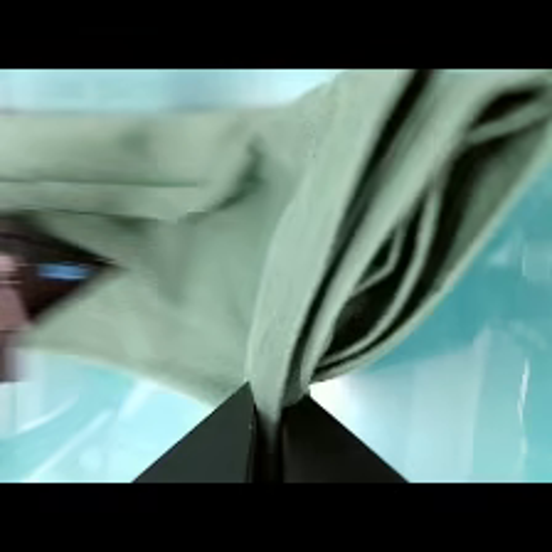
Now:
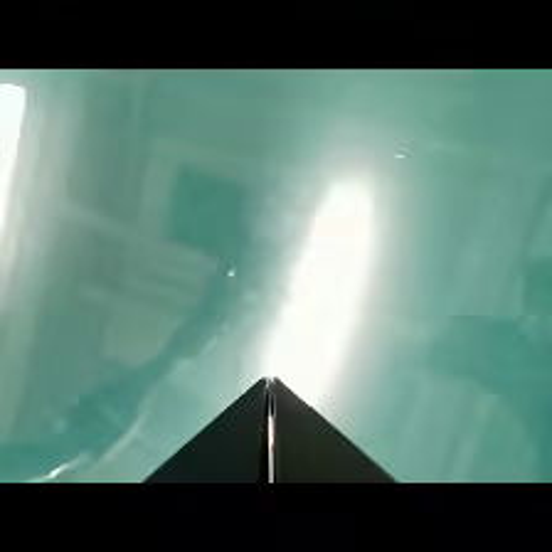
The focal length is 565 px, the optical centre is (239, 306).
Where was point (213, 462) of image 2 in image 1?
on the gripper
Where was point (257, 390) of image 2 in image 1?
on the gripper
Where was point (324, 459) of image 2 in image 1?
on the gripper
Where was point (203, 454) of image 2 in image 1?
on the gripper
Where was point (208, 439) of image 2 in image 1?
on the gripper
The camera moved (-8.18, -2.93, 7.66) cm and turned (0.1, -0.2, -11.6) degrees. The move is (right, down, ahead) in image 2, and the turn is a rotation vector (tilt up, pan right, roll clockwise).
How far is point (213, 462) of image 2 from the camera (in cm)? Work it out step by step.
In image 1: it moves with the camera, so can't triangulate
Depth ≈ 11.3 cm
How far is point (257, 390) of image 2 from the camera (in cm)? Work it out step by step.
In image 1: it moves with the camera, so can't triangulate
Depth ≈ 15.9 cm
